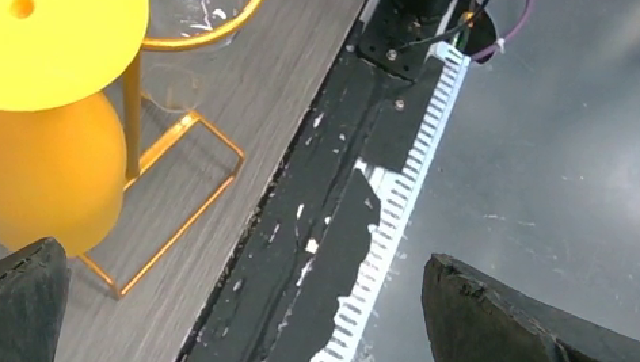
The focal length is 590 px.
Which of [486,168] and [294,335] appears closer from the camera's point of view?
[294,335]

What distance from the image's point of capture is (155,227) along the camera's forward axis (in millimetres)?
489

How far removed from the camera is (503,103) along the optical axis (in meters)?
0.652

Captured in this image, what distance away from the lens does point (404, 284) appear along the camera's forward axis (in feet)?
1.792

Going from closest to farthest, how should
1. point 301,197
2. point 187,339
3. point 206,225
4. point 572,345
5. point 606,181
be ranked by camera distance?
point 572,345 → point 187,339 → point 206,225 → point 301,197 → point 606,181

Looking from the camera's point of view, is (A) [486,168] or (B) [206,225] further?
(A) [486,168]

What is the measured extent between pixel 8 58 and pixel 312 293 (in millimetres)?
387

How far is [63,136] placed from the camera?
0.223m

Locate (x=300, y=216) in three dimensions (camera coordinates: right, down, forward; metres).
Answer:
(-0.019, 0.032, 0.535)

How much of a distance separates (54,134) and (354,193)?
365 mm

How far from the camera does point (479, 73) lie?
0.655 metres

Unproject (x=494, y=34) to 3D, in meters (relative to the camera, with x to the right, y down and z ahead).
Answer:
(0.192, -0.163, 0.676)

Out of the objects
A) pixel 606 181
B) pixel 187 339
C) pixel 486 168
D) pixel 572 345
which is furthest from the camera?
pixel 606 181

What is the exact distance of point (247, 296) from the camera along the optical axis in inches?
19.54

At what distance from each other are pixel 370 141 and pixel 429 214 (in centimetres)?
9.0

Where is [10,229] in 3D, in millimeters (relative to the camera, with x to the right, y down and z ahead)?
(-146, 23, 261)

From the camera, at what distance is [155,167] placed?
0.506 metres

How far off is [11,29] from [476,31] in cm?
58.6

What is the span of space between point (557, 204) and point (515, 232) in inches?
2.50

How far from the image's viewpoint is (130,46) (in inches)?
6.74

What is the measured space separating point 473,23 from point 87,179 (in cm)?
54.5

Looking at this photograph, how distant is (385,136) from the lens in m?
0.590
